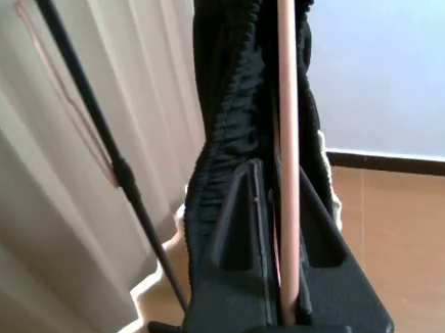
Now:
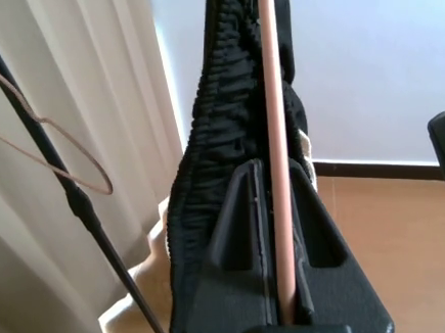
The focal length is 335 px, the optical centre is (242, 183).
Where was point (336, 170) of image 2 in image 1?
[367, 163]
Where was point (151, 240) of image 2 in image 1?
[178, 219]
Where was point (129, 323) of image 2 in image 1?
[158, 296]
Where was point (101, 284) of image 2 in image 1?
[134, 258]
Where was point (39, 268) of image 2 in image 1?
[81, 237]
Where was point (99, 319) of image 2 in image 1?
[131, 292]
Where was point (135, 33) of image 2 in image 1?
[177, 15]
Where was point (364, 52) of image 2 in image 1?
[408, 41]
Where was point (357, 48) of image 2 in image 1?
[400, 36]
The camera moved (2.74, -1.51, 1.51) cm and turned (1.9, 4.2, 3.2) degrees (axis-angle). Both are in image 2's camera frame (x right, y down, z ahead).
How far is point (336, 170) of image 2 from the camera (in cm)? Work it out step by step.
Match in image 1: (367, 163)
Lens distortion: small
Corrected for the turn = (367, 163) rotated by (-1.9, -4.2, -3.2) degrees = (339, 168)
Disparity in x = 339 - 336 = 3 px, too small to triangulate
Depth by eye ≈ 172.2 cm
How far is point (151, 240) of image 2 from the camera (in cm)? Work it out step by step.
Match in image 1: (178, 219)
Lens distortion: small
Corrected for the turn = (178, 219) rotated by (-1.9, -4.2, -3.2) degrees = (154, 235)
Disparity in y = 235 - 240 = -5 px, too small to triangulate
Depth by eye ≈ 155.7 cm
